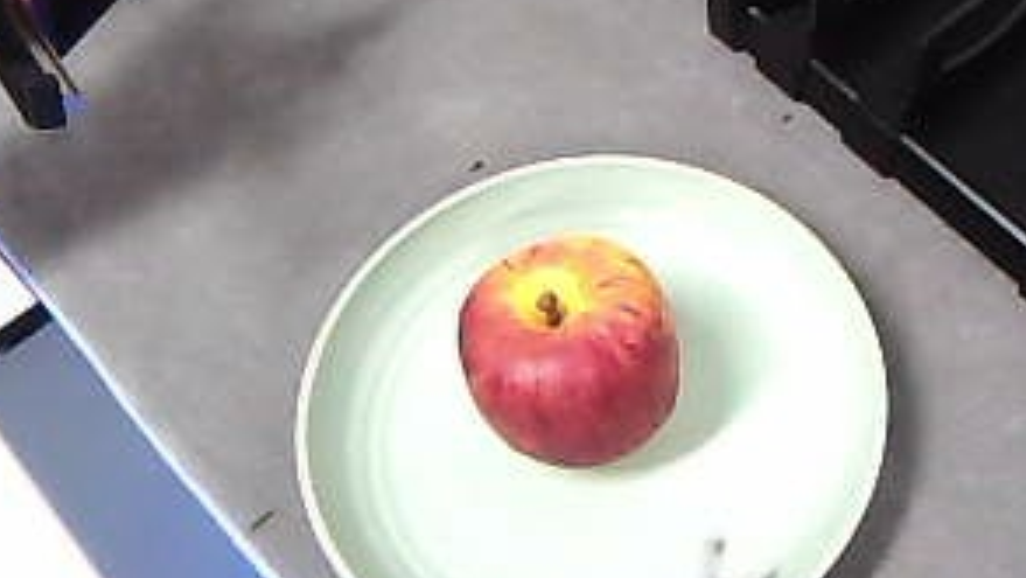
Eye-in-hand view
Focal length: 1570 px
What would you say the width of the apple at (572, 366) is? [centimetres] No need to be exact. Just the number.
7

How far off is the plate at (509, 565) from whoever took this picture? [centimetres] No need to be exact. Just the number.
52

Depth reading at the apple at (572, 366)? [centimetres] No need to be exact. Just the number.
49

